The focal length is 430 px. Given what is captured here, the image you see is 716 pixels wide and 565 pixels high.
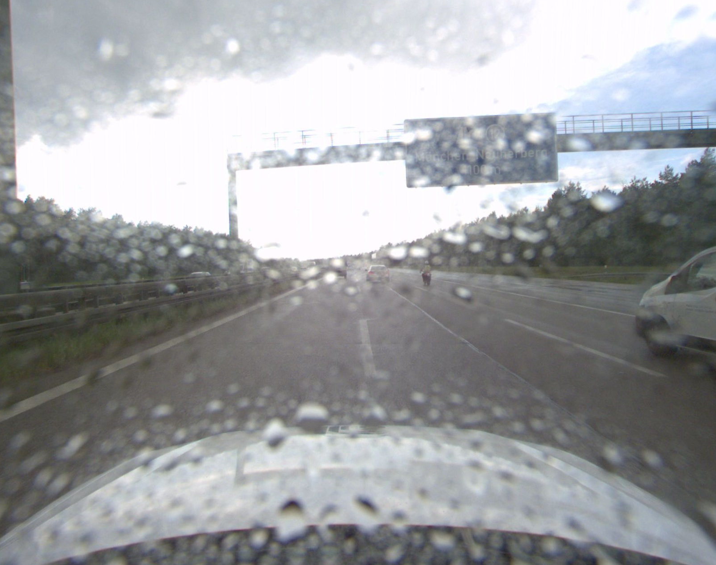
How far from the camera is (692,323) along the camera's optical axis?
6.28 metres

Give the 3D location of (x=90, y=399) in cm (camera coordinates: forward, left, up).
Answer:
(522, 325, -138)

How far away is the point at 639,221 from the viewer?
44.4 m

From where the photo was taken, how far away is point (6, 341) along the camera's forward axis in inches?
241

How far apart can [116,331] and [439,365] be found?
6.27m

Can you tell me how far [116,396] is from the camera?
17.8 feet

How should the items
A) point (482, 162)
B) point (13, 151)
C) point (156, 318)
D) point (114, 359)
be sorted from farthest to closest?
point (482, 162) → point (156, 318) → point (13, 151) → point (114, 359)

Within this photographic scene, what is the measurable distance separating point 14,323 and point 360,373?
20.2 feet

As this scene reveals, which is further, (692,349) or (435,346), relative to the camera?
(435,346)

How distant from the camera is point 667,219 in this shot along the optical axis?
45.9 m

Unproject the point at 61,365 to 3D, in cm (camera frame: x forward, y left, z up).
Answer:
(658, 457, -124)

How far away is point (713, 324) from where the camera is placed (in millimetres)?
5994

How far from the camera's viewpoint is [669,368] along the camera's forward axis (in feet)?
21.0

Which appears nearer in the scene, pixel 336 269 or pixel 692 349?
pixel 692 349

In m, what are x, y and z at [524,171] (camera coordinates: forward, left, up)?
(22.24, -8.44, 5.65)

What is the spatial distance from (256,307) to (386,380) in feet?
37.4

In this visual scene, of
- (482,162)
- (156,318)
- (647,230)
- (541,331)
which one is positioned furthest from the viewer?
(647,230)

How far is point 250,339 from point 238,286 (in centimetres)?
1389

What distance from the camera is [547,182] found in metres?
22.4

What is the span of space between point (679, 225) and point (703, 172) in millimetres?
5608

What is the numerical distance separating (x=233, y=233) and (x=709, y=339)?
20454 mm

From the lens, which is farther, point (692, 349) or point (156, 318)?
point (156, 318)

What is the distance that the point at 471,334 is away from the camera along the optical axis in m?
9.63
